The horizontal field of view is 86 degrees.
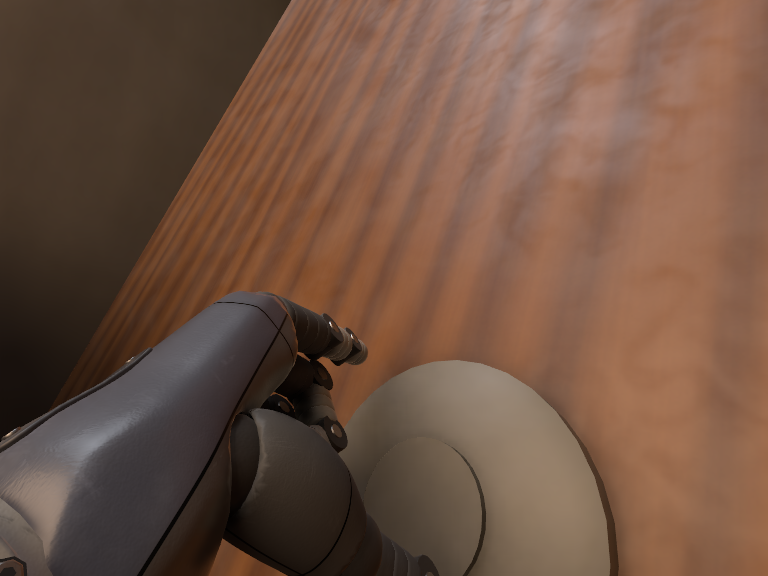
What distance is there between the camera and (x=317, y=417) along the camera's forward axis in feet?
0.536

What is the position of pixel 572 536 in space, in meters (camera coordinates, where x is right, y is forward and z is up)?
(0.068, 0.147, -0.089)

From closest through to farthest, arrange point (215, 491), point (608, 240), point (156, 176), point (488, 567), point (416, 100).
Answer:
point (215, 491) → point (488, 567) → point (608, 240) → point (416, 100) → point (156, 176)

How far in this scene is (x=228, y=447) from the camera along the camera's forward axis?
0.085m

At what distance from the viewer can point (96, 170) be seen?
108.9 centimetres

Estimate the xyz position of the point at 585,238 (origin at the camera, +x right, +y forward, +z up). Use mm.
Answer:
(108, 221, 27)

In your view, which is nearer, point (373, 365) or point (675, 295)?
point (675, 295)

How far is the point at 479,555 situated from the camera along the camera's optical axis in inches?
6.24

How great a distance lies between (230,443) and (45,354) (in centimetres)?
123.7

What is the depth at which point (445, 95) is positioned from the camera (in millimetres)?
364

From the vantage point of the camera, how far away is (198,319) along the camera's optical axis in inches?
4.54

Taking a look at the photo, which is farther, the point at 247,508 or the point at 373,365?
the point at 373,365

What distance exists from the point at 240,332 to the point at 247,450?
0.033m

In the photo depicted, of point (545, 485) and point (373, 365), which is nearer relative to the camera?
point (545, 485)

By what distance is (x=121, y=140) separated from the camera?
3.709ft

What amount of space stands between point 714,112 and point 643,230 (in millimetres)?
74

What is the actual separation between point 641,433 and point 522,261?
0.346 feet

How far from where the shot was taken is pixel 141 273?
0.631 metres

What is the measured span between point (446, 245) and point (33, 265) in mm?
1145

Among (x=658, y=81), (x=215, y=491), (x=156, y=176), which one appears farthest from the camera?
(x=156, y=176)

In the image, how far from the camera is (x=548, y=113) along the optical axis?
28.0 cm

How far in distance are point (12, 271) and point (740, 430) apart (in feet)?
4.263

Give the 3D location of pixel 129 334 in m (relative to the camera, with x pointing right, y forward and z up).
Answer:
(-0.337, 0.544, -0.062)
